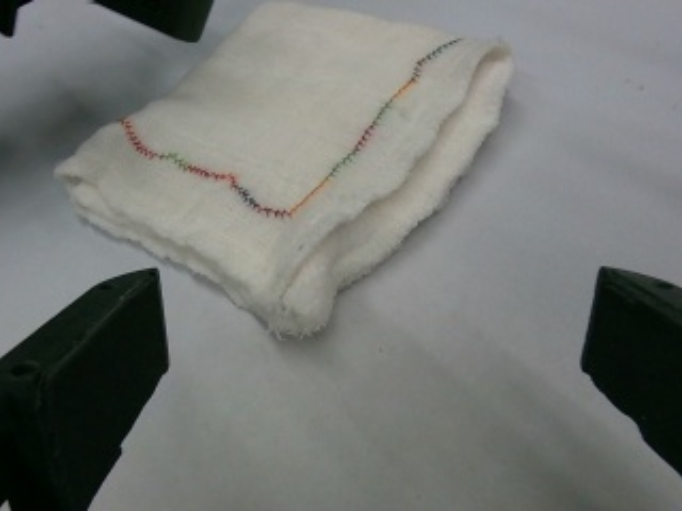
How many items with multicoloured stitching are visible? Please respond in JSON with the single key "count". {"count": 1}
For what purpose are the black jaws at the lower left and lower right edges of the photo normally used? Gripping objects
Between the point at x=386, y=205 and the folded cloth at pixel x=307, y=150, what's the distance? 1.5 inches
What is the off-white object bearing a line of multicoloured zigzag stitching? A folded cloth
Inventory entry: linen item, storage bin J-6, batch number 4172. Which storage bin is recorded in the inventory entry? The recorded storage bin is J-6.
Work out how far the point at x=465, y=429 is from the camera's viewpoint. 4.8 inches
